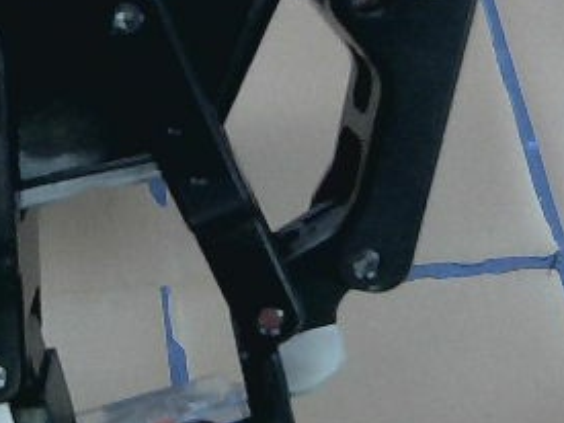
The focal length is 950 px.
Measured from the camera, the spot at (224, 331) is 556 millimeters away.
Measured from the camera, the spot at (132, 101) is 151 millimeters away.
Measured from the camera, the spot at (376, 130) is 163 millimeters away.
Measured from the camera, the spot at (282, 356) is 176 millimeters away.
